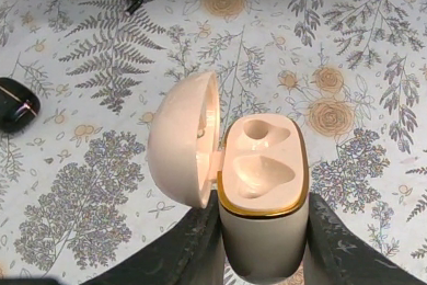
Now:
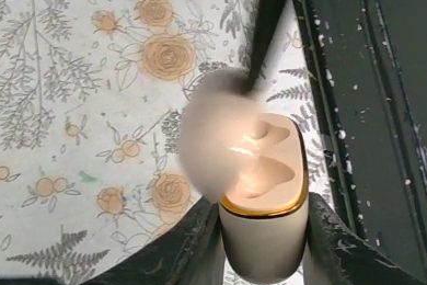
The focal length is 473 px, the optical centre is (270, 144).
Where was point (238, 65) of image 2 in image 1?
[387, 137]
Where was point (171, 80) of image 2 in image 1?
[328, 136]
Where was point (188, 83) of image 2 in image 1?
[342, 142]
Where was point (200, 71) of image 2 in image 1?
[354, 135]
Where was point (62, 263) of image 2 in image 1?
hidden
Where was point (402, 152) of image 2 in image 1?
out of view
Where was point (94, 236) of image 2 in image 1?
hidden
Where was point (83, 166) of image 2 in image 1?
hidden
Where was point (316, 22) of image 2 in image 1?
out of view
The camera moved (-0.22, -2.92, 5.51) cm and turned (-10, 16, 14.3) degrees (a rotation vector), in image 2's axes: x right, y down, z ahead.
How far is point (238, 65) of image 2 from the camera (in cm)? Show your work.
Same point in image 1: (387, 137)
Lens distortion: small
Without the rotation = (387, 137) rotated by (10, -16, -14.3) degrees = (239, 43)
Shift in y = 43 − 65 = -22 px
Pixels from centre = 43 − 144 = -101 px
Depth = (focal length × move down − pixels from centre × move ahead) ÷ shift = (473 × (-2.92) − (-101) × 5.51) ÷ (-22) = (-1381.16 − (-556.51)) ÷ (-22) = -824.65 ÷ (-22) = 37.5 cm
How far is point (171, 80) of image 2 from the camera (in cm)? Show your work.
Same point in image 1: (328, 136)
Lens distortion: small
Without the rotation = (328, 136) rotated by (10, -16, -14.3) degrees = (181, 55)
Shift in y = 55 − 80 = -25 px
Pixels from centre = 55 − 144 = -89 px
Depth = (focal length × move down − pixels from centre × move ahead) ÷ shift = (473 × (-2.92) − (-89) × 5.51) ÷ (-25) = (-1381.16 − (-490.39)) ÷ (-25) = -890.77 ÷ (-25) = 35.6 cm
